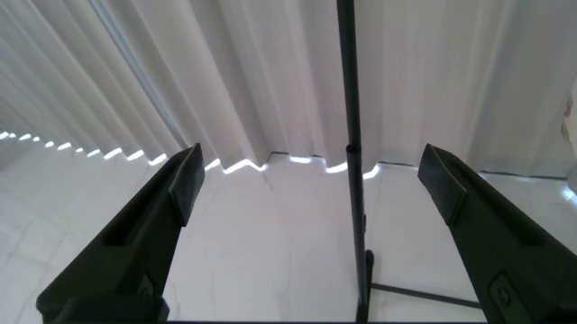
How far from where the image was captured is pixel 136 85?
1459 mm

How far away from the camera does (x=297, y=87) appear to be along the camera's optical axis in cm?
130.1

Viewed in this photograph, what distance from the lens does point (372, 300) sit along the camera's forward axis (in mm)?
1043

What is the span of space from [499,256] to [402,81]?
3.809 ft

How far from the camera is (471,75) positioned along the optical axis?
3.516ft

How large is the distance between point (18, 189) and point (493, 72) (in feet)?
9.236

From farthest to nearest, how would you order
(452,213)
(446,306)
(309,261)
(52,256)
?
1. (52,256)
2. (309,261)
3. (446,306)
4. (452,213)

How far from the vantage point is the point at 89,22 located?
1.255m

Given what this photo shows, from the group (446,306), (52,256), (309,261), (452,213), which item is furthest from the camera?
(52,256)

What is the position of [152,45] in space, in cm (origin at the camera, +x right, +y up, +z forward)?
(-57.6, 51.6, 127.2)

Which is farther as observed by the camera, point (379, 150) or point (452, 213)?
point (379, 150)

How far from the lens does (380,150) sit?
142.5cm

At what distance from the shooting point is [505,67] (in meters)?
1.033

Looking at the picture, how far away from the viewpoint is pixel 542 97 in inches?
41.78

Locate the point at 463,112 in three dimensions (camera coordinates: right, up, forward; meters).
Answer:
(0.705, 0.207, 1.159)

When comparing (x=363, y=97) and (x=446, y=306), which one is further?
(x=363, y=97)

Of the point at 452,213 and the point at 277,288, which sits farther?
the point at 277,288

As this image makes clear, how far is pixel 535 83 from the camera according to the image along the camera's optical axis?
1037 mm

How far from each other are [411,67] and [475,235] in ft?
3.617

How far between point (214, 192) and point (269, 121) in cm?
47.9

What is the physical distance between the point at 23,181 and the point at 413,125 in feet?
8.391

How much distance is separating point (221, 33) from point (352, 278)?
1085 mm

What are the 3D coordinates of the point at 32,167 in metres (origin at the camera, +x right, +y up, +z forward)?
(-1.881, -0.027, 2.170)
